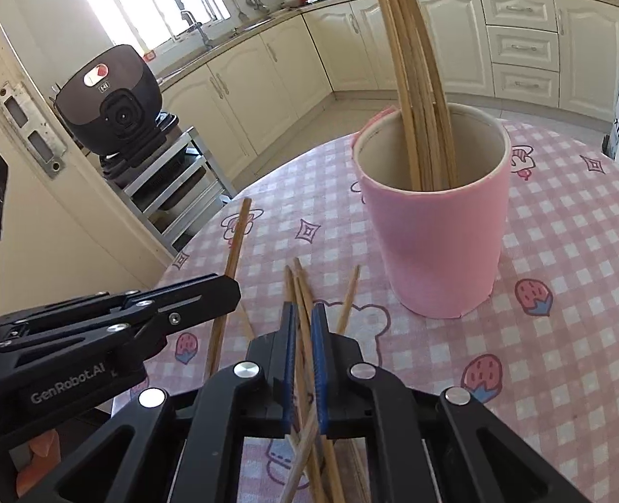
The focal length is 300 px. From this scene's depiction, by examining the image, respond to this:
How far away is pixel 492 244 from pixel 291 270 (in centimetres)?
16.3

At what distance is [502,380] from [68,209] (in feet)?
1.464

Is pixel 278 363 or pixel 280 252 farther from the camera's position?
pixel 280 252

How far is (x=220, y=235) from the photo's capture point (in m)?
0.325

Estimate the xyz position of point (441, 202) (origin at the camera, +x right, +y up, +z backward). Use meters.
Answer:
(0.051, 0.018, -0.108)

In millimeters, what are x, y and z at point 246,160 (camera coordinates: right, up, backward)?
(-368, 531, -1713)

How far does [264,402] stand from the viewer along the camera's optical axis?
72mm

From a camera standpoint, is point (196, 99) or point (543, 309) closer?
point (543, 309)

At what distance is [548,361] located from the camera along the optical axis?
0.132 metres

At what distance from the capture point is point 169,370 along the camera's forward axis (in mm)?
231

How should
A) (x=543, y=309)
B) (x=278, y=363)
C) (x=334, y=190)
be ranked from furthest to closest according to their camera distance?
(x=334, y=190), (x=543, y=309), (x=278, y=363)

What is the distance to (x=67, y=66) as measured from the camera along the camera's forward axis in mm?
1105

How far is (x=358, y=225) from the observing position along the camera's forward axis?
260 millimetres

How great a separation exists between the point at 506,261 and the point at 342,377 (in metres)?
0.170

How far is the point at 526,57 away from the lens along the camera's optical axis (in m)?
1.012

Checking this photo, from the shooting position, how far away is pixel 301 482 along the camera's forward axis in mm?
144

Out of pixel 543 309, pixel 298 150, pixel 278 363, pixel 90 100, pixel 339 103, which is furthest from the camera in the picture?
pixel 339 103

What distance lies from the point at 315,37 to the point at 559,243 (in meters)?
2.138

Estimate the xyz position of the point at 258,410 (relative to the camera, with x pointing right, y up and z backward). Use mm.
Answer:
(-13, -40, -69)

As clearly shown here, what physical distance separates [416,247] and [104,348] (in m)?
0.130

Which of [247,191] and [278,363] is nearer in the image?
[278,363]

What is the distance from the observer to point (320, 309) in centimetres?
11.5

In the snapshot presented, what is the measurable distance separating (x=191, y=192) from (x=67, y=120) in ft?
1.494
